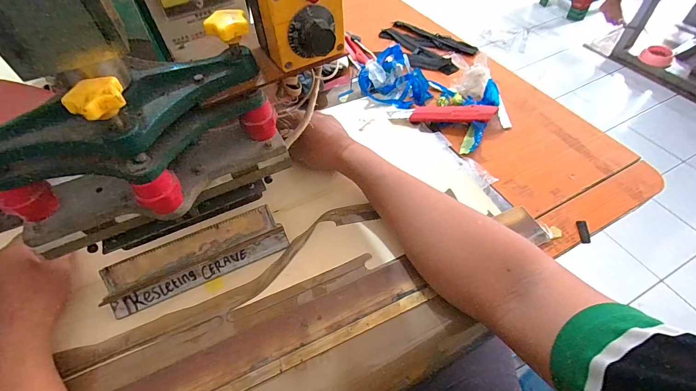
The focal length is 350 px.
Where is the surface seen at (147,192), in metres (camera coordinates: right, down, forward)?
(-0.176, -0.002, 0.303)

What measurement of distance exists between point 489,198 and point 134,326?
45.5 cm

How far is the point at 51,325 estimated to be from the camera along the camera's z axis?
0.352m

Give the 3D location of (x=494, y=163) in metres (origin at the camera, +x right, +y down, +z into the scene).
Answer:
(0.216, -0.047, 0.511)

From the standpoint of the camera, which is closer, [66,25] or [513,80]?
[66,25]

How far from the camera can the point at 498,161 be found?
0.512 meters

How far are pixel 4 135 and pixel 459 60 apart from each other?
66.7cm

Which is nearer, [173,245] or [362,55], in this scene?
[173,245]

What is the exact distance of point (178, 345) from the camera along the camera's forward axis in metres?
0.370

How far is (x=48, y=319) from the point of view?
351 millimetres

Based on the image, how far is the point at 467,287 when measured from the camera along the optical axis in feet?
1.162

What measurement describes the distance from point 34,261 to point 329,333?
32.7 centimetres

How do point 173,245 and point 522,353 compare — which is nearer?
point 522,353

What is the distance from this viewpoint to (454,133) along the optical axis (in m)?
0.559

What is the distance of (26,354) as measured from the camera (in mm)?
320

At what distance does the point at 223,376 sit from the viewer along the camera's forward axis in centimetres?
35.1

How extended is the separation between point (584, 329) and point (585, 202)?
25.5 centimetres

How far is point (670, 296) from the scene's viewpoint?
3.962 ft

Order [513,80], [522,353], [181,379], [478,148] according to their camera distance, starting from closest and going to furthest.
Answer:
[522,353] < [181,379] < [478,148] < [513,80]

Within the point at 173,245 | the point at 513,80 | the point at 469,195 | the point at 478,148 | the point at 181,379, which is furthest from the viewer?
the point at 513,80

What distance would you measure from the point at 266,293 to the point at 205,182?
0.467ft

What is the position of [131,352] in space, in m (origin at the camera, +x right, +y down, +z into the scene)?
(-0.228, 0.166, 0.365)

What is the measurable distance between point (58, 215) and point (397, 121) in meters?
0.456
